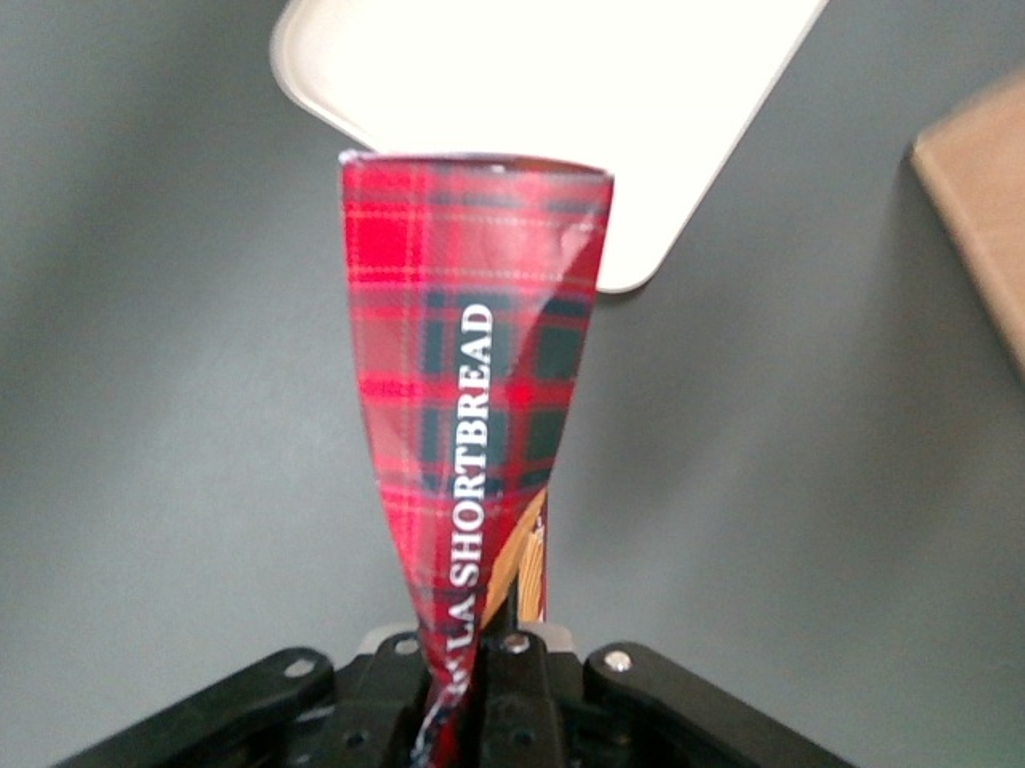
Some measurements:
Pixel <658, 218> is 0.0 cm above the table.
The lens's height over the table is 40.5 cm.
